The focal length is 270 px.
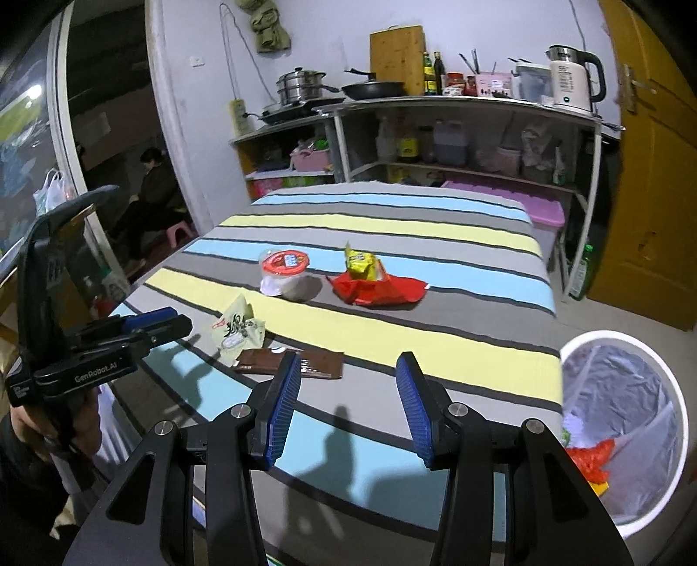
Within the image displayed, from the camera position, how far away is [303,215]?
1.536 ft

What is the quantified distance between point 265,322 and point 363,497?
0.175 m

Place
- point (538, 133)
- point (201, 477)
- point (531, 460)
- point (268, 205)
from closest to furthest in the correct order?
point (531, 460) → point (201, 477) → point (268, 205) → point (538, 133)

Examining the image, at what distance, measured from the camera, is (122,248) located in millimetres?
1645

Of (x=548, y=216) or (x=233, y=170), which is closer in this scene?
(x=548, y=216)

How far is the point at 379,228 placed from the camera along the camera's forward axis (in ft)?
1.253

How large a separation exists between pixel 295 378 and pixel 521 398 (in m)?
0.157

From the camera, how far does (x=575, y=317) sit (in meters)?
0.767

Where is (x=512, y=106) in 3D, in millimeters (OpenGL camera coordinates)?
(533, 599, -581)

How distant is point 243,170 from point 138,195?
1.111 meters

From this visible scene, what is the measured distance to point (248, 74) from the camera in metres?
1.166

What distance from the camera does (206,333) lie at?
259 mm

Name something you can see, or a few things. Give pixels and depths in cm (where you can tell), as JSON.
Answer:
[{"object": "white bin", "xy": [627, 340]}, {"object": "person", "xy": [152, 183], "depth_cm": 159.5}, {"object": "shelf", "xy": [458, 102], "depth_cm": 70.8}, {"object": "kettle", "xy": [571, 78]}, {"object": "green wrapper", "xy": [239, 328], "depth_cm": 24.9}, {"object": "bedspread", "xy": [435, 348], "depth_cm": 20.2}]

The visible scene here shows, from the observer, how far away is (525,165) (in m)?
0.863

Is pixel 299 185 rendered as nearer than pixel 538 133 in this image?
No

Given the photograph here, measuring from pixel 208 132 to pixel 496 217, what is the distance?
1.496 m

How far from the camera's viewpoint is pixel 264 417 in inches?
2.92

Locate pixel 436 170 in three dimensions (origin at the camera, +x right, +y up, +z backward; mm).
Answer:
(445, 602, -1175)
